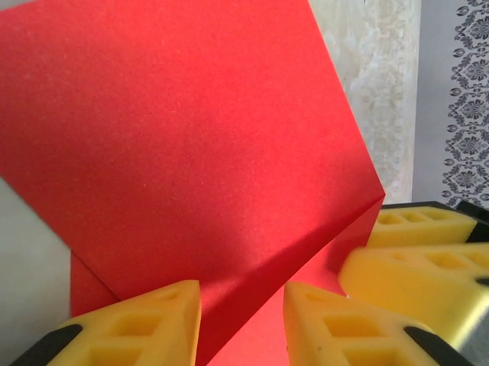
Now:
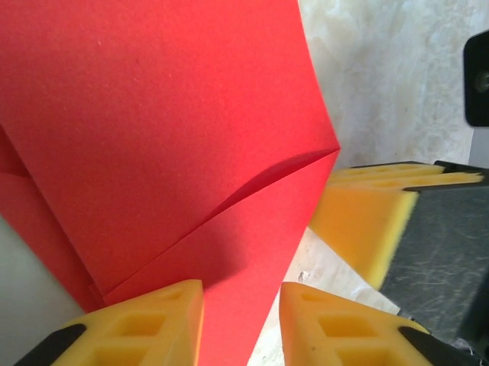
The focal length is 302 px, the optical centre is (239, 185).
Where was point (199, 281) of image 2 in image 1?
on the gripper
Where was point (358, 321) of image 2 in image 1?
on the gripper
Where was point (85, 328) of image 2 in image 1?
on the gripper
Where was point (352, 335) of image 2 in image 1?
on the gripper
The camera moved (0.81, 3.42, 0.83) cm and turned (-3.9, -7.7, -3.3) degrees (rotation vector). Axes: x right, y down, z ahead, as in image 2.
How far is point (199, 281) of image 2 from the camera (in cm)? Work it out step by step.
Same point in image 1: it moves with the camera, so can't triangulate
Estimated depth ≈ 8.8 cm
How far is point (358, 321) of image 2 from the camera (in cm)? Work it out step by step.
Same point in image 1: it moves with the camera, so can't triangulate
Estimated depth ≈ 6.9 cm
